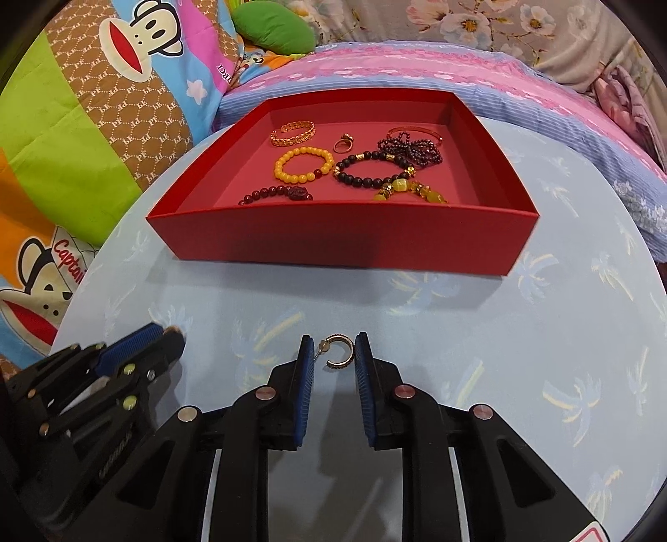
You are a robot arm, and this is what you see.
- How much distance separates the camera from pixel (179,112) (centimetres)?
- 31.1 centimetres
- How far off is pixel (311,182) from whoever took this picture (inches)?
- 8.4 inches
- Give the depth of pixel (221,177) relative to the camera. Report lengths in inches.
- 8.8 inches
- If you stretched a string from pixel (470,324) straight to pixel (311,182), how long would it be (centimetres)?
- 16.8 centimetres
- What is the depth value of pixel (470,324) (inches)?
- 4.8 inches
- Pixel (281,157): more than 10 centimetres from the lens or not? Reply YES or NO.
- YES
